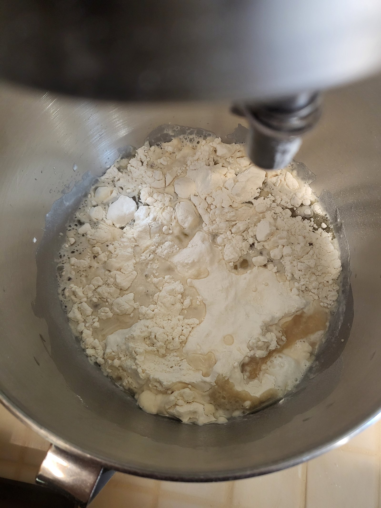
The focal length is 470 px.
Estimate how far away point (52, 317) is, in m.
0.29
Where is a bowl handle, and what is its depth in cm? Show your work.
Pixel: (73, 475)
Edges: (42, 464), (103, 486)
Apparent size = sqrt((103 - 42)**2 + (486 - 464)**2) = 65 px
Actual size ~ 2.8 cm
Depth = focal length * actual size / apparent size = 470 * 2.8 / 65 = 20.2 cm
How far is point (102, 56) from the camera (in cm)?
12.4
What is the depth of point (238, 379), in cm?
27.1
